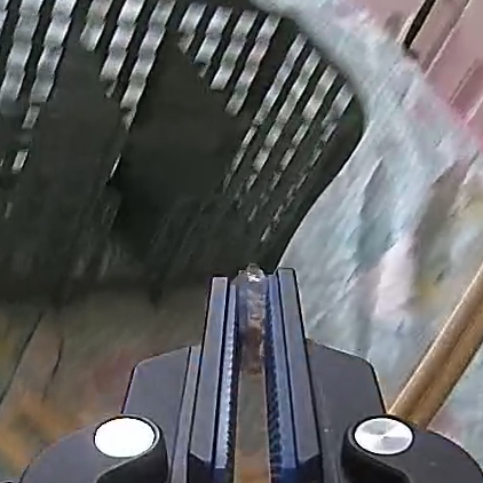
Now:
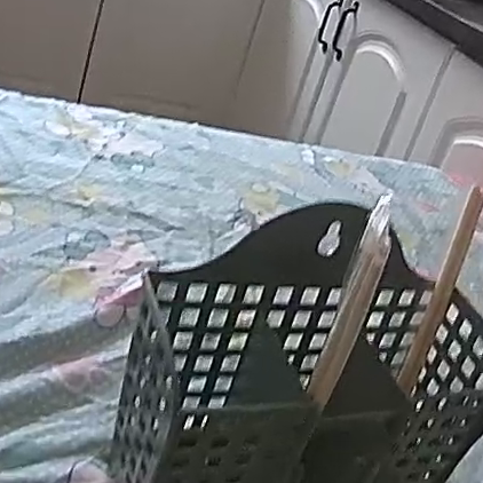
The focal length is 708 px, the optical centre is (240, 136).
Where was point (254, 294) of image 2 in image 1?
[68, 0]
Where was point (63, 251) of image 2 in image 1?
out of view
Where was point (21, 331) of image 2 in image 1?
out of view
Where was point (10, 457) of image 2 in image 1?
out of view
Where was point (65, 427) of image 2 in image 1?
out of view
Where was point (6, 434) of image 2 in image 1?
out of view
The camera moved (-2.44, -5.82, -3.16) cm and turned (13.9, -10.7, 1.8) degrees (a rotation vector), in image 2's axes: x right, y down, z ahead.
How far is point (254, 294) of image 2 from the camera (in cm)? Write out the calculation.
Match in image 1: (68, 0)
Lens distortion: too large to triangulate
Depth by eye ≈ 33.5 cm
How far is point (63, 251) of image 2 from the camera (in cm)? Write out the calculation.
Match in image 1: out of view, so can't triangulate
Depth by eye ≈ 49.8 cm
